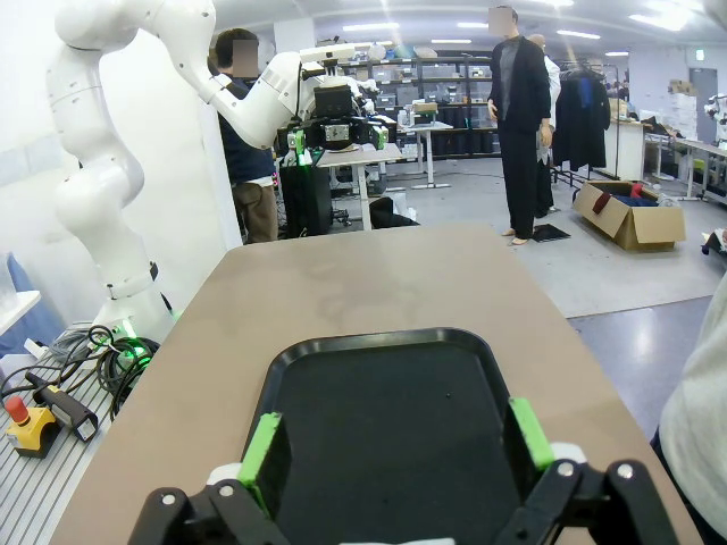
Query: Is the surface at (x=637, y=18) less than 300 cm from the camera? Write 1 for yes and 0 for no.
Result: 0
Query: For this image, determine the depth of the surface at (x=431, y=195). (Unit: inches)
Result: 185.1 in
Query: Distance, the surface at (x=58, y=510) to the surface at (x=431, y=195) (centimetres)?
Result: 468.2 cm
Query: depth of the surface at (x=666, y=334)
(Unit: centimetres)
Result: 177.0 cm
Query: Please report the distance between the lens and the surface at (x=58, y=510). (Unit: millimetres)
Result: 423 mm
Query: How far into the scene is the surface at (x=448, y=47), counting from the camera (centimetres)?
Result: 518.5 cm
